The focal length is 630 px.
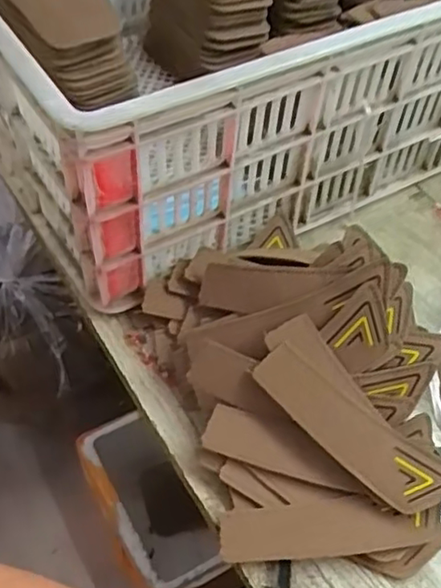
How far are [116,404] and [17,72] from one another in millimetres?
631

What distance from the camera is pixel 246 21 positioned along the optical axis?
0.753m

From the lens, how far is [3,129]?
629 millimetres

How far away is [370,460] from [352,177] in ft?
1.014

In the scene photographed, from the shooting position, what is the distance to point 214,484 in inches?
17.11

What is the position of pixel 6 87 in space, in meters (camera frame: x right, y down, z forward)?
(-0.166, -0.157, 0.516)

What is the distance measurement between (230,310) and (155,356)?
0.074 meters

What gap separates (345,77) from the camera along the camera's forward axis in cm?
51.9

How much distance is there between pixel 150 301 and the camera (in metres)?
0.530

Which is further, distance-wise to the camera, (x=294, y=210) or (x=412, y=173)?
(x=412, y=173)

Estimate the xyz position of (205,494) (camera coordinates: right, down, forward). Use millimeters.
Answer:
(-11, 144, 434)

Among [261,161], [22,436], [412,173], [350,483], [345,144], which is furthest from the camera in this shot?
[22,436]

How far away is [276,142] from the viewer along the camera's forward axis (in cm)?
52.5

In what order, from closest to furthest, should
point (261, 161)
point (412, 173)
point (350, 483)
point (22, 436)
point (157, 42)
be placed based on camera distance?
point (350, 483) < point (261, 161) < point (412, 173) < point (157, 42) < point (22, 436)

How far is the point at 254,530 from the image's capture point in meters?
0.406

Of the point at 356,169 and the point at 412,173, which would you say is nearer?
the point at 356,169

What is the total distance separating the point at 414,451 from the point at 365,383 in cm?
5.9

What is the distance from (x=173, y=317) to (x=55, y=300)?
49.9cm

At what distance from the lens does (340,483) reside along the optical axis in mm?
417

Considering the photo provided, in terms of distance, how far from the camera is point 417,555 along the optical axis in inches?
15.70

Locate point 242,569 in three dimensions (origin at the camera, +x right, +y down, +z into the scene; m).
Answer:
(0.015, 0.182, 0.393)

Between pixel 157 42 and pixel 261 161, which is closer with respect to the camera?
pixel 261 161
